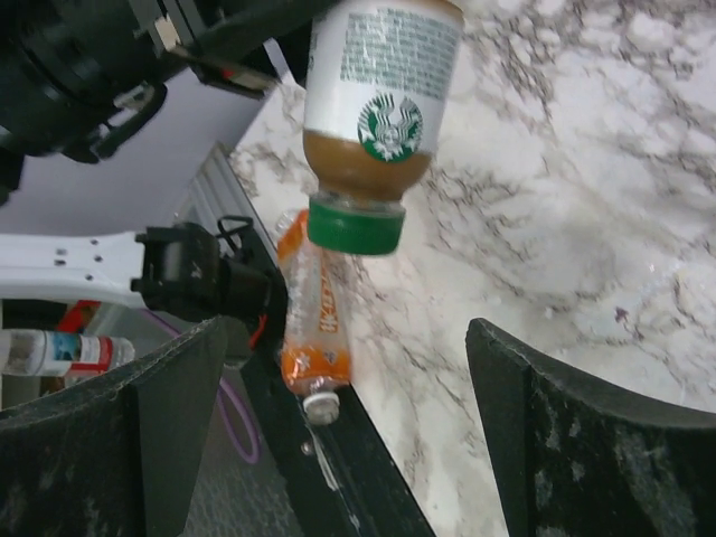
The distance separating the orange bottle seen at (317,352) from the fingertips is 24.5 cm.
